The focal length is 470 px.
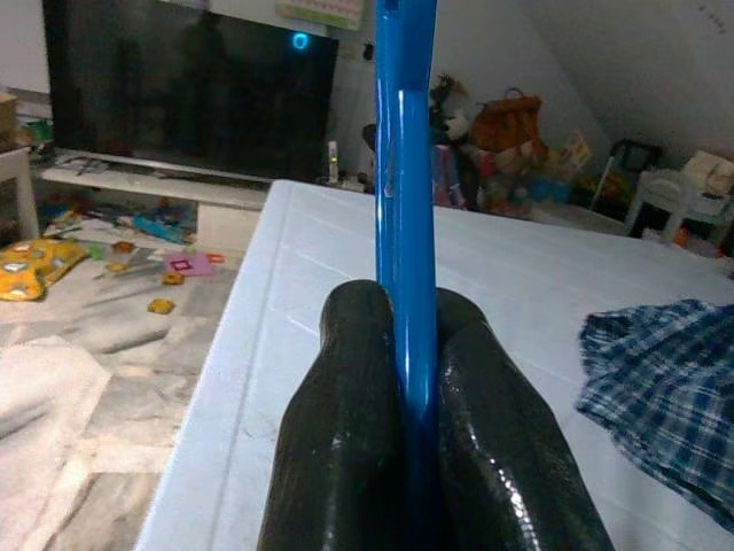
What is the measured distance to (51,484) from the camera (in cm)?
98.2

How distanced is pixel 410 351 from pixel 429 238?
2.1 centimetres

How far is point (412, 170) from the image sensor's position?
8.4 centimetres

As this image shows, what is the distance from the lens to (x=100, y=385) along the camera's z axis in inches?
49.77

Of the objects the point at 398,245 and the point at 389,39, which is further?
the point at 389,39

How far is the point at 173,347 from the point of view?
147.2 centimetres

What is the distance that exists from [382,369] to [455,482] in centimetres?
1.8

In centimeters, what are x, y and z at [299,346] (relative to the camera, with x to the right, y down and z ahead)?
(-5.4, 5.3, 35.7)

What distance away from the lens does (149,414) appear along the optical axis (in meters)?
1.20

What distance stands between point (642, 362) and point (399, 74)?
333mm

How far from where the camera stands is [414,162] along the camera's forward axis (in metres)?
0.08

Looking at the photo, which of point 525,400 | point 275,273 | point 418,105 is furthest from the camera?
point 275,273

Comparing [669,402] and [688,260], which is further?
[688,260]

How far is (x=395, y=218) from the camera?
3.30 inches

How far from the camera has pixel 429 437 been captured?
67mm

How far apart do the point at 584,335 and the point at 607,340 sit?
0.02 metres

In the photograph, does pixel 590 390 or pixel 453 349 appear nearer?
pixel 453 349

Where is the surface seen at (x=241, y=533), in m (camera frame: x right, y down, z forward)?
(-0.058, 0.116, 0.211)

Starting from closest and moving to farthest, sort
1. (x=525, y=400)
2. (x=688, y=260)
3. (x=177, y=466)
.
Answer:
(x=525, y=400) < (x=177, y=466) < (x=688, y=260)

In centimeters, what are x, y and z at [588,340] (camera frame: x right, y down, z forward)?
(20.6, 6.1, 43.9)

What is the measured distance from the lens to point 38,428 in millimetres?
1103

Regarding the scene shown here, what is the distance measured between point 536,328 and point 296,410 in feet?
1.42

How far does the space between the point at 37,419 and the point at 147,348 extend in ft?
1.18
